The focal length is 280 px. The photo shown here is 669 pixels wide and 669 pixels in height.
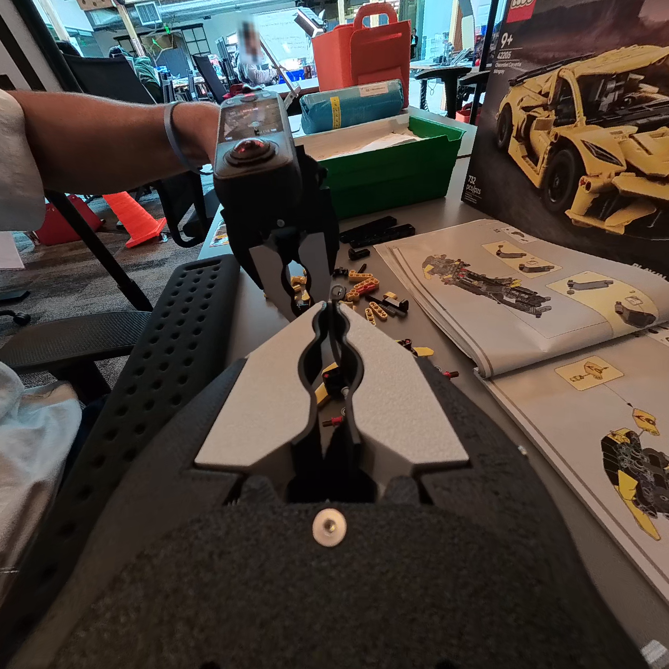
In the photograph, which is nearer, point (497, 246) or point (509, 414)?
point (509, 414)

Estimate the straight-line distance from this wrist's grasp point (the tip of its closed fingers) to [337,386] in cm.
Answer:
10.7

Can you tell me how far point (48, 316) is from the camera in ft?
5.494

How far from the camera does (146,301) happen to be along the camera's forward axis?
25.99 inches

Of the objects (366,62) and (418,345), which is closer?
(418,345)

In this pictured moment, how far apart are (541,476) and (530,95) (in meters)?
0.428

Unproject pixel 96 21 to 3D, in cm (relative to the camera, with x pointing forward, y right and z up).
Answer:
(444.7, -377.3, 495.5)

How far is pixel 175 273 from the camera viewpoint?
400mm

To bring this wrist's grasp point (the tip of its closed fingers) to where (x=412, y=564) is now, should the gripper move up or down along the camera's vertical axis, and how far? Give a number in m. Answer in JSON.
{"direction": "down", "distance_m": 0.052}

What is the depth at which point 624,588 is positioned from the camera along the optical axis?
0.146 metres

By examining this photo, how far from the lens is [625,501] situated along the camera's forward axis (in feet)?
0.554

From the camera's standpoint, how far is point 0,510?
0.209m

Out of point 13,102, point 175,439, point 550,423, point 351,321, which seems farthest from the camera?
point 13,102

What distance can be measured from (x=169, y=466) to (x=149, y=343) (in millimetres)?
283

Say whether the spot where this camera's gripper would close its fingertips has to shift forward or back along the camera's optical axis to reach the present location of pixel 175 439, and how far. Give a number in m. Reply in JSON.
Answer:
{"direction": "back", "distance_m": 0.083}

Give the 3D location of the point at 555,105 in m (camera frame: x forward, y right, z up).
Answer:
(0.319, 0.251, 0.261)

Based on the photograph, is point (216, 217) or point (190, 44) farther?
point (190, 44)

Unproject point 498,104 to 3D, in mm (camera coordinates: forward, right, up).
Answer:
(384, 225, 315)

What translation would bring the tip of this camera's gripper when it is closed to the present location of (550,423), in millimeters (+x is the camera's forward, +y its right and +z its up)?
(54, 159, -80)

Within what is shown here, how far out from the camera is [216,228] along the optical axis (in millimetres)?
553

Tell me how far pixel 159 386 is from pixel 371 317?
0.220 m

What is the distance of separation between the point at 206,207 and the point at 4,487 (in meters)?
1.222

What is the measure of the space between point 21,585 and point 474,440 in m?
0.259

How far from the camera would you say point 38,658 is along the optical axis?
40mm

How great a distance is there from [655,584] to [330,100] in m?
1.279

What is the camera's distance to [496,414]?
22.1cm

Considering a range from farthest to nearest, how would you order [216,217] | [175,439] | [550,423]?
1. [216,217]
2. [550,423]
3. [175,439]
